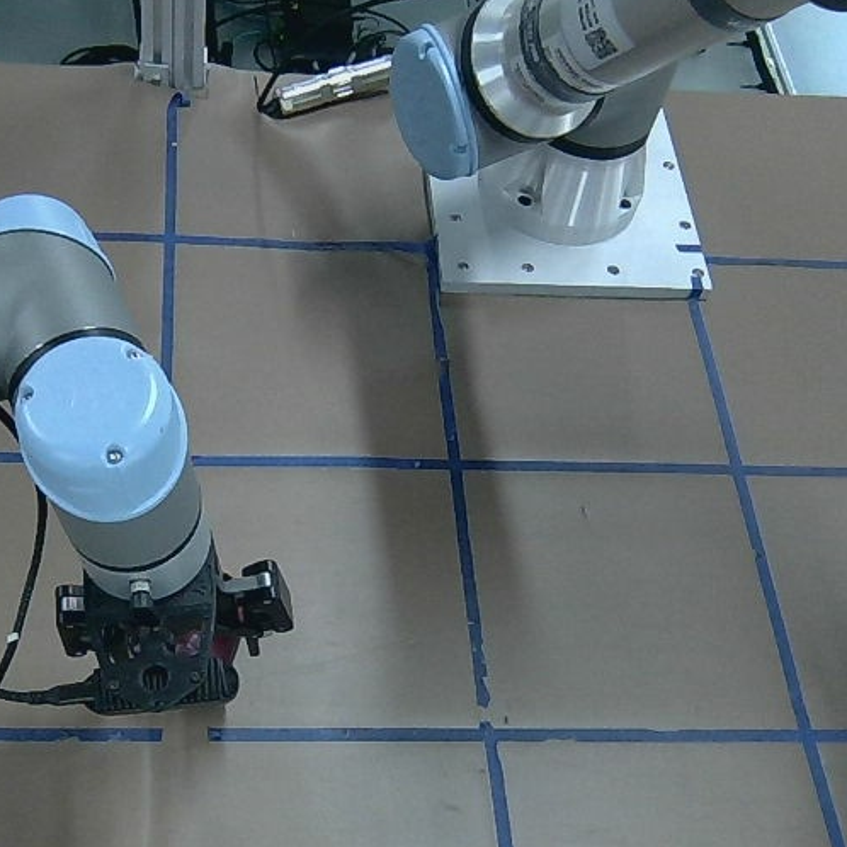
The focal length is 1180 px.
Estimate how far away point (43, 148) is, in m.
1.147
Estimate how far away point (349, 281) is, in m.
1.081
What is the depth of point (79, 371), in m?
0.549
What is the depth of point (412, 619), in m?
0.908
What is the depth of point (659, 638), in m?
0.909
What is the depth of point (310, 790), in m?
0.836
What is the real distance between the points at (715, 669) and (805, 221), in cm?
51.4
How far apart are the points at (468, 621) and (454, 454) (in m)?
0.156
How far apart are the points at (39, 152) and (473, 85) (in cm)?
45.9
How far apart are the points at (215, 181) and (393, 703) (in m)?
0.555
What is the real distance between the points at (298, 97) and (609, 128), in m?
0.323
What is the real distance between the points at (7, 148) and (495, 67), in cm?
50.7
